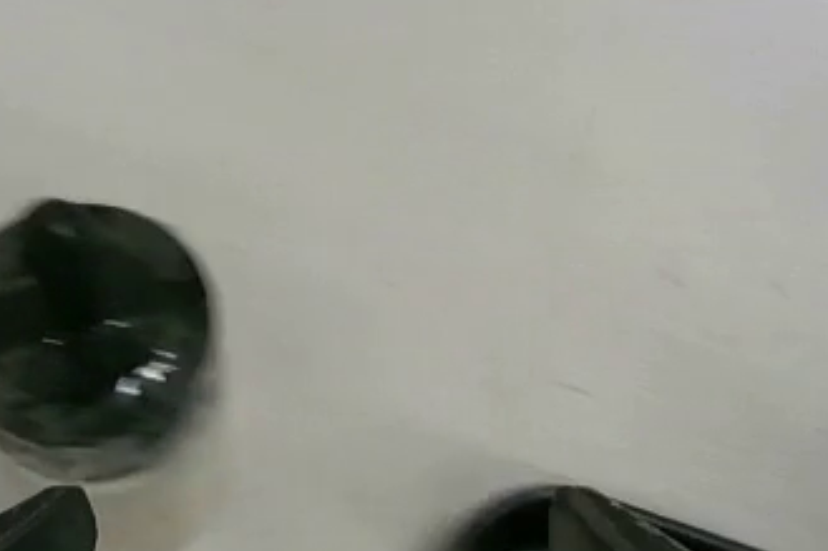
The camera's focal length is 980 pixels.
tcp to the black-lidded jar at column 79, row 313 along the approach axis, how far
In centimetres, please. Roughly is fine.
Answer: 7 centimetres
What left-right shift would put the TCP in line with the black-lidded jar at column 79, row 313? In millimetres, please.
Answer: left: 56 millimetres
